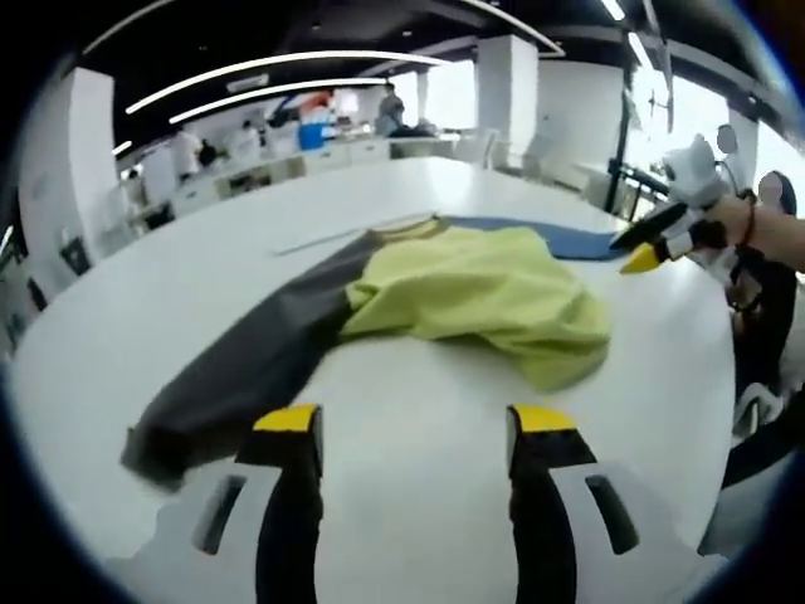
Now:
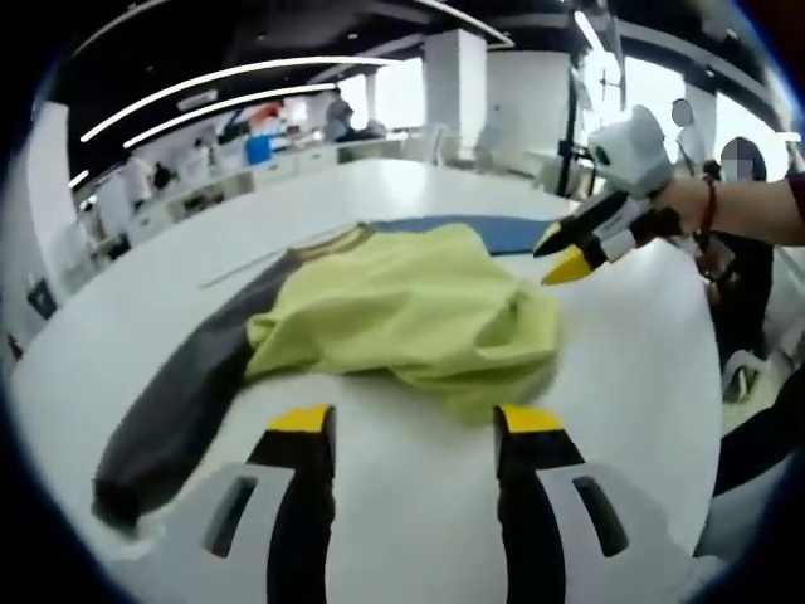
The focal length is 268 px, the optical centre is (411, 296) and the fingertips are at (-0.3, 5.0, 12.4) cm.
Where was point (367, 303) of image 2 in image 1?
[470, 279]
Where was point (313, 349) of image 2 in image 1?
[411, 315]
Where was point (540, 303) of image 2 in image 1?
[598, 302]
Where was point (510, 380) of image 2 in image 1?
[576, 354]
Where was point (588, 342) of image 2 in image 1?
[631, 343]
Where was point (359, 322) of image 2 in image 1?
[459, 295]
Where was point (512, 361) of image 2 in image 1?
[581, 338]
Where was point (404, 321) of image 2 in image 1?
[503, 295]
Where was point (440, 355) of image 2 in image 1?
[534, 323]
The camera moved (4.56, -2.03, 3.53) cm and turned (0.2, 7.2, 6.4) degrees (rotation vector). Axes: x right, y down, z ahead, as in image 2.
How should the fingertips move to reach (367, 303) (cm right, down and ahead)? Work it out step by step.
Match in image 1: (470, 279)
Lens distortion: small
Corrected for the turn = (470, 279) rotated by (-0.2, -7.2, -6.4) degrees = (433, 276)
Disparity in x = 433 - 367 = 66 px
Pixels from centre = 433 - 411 = 22 px
Depth = (focal length * move right - pixels from centre * move ahead) / disparity = (268 * 4.56 - 22 * 3.53) / 66 = (1222.08 - 77.66) / 66 = 1144.42 / 66 = 17.3 cm
Right of the camera = (x - centre x) * depth / focal length = (367 - 411) * 17.3 / 268 = -2.8 cm
Down from the camera = (y - centre y) * depth / focal length = (303 - 296) * 17.3 / 268 = 0.5 cm
From the fingertips = (right, down, depth) - fingertips = (-2.8, 0.5, 17.3) - (-0.3, 5.0, 12.4) = (-2.5, -4.5, 4.9) cm
If I closed now, would that point be between the fingertips? no
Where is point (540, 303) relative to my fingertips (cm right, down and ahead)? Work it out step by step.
Match in image 1: (598, 302)
Lens distortion: too large to triangulate
Depth: about 21.8 cm
Right of the camera: about 11.4 cm
Down from the camera: about 0.6 cm
From the fingertips = (right, down, depth) - fingertips = (11.4, 0.6, 21.8) - (-0.3, 5.0, 12.4) = (11.7, -4.4, 9.4) cm
If I closed now, would that point be between the fingertips? no
